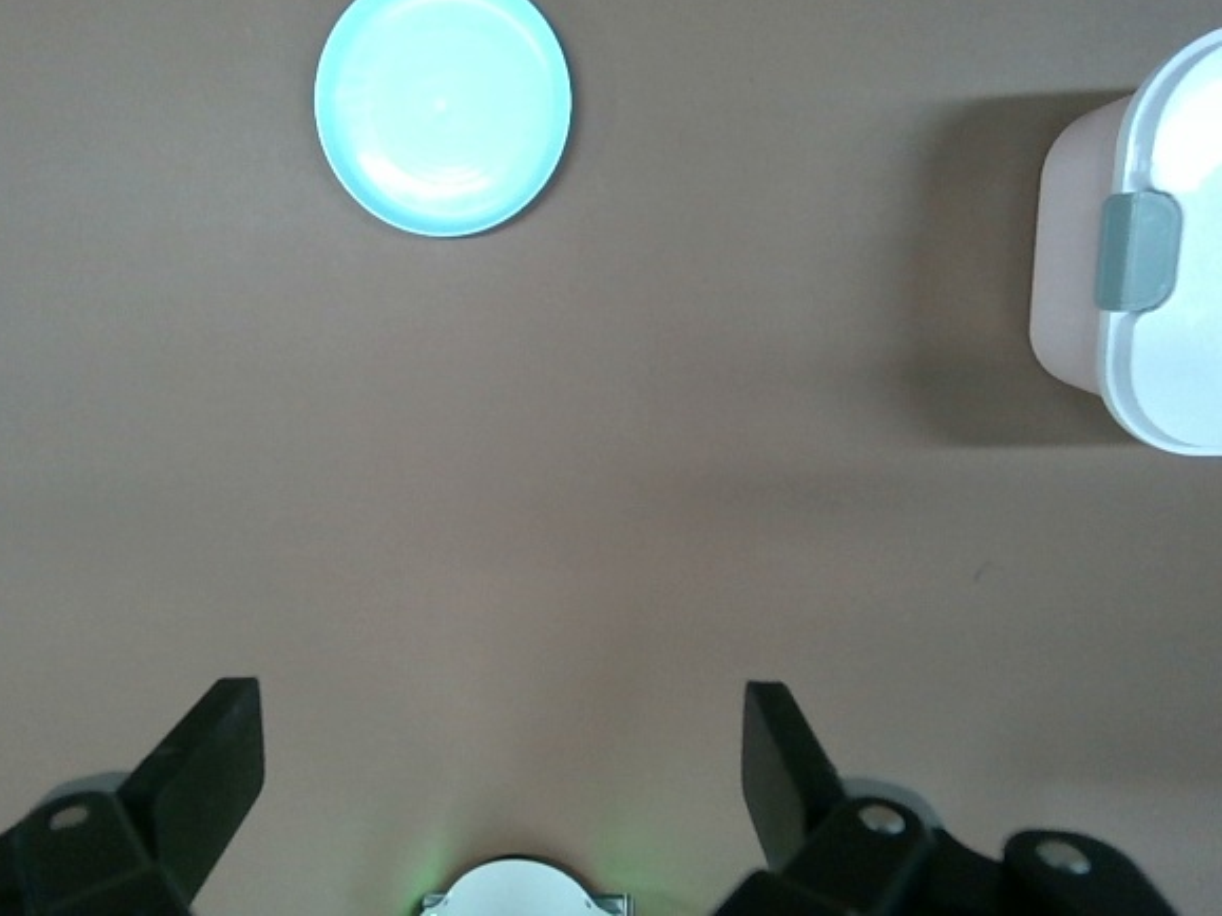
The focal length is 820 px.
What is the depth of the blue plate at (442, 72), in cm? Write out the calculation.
Real size ≈ 18.5 cm
Edge pixels: (315, 101), (570, 101)
Size in pixels = 570 - 315 = 255 px
Depth = focal length × real size / size in pixels = 820 × 18.5 / 255 = 59.5 cm
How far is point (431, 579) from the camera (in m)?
0.671
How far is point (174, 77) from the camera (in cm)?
60.6
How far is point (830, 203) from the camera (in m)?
0.601
